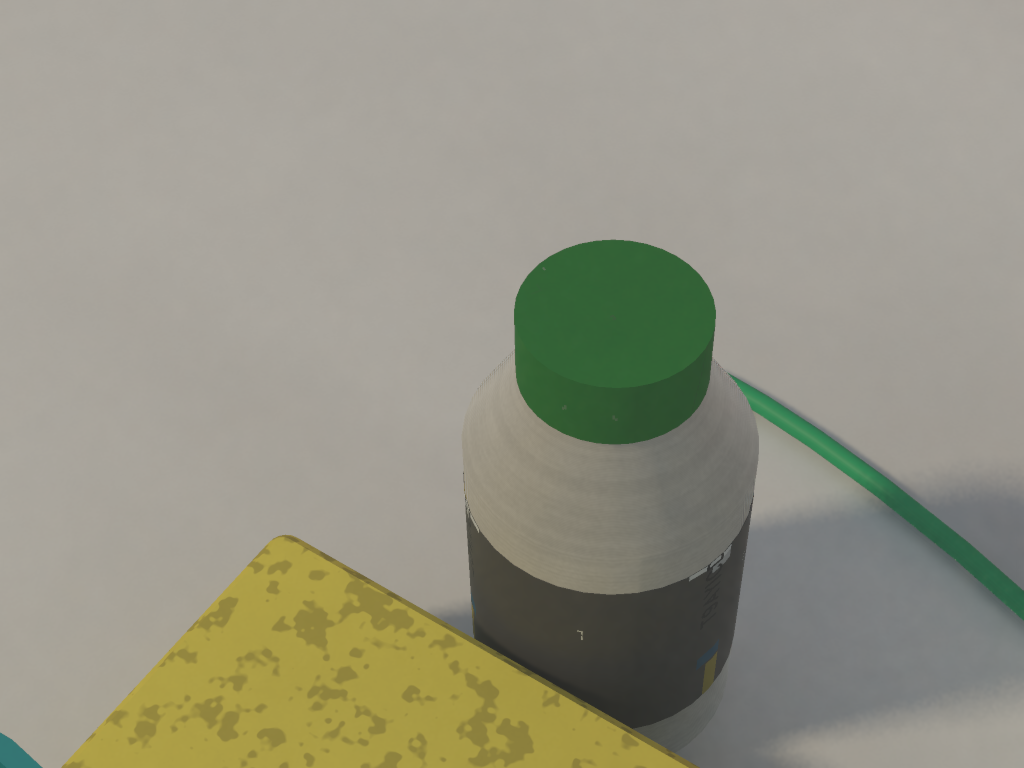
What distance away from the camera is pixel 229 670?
11.65 inches

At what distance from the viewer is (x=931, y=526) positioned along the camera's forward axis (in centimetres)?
35.2

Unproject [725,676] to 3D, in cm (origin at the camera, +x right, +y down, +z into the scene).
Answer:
(3.9, 5.4, 32.6)

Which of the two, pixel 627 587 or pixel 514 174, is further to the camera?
pixel 514 174

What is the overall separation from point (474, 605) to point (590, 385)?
0.071 meters

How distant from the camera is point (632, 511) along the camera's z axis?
269mm

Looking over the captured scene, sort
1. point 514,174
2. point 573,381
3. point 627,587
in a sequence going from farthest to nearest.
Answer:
point 514,174 → point 627,587 → point 573,381

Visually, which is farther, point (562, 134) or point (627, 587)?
point (562, 134)

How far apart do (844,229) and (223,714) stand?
0.195 m

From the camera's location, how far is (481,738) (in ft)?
0.941

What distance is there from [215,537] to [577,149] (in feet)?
0.449

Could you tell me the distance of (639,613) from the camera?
283mm

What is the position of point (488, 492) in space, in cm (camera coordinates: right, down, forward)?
(-0.4, 1.7, 27.8)

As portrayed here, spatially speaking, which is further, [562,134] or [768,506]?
[562,134]

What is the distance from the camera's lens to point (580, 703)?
0.291 meters

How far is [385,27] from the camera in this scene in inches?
18.23

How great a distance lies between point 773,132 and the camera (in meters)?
0.434

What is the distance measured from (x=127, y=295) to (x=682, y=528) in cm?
17.7

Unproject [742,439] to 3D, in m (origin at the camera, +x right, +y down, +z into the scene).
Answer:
(0.036, 0.009, 0.280)

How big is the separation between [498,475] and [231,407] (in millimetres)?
119

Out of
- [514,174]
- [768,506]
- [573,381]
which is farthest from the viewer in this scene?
[514,174]

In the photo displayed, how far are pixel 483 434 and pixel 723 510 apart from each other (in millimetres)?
39

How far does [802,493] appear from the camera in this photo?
0.363 metres
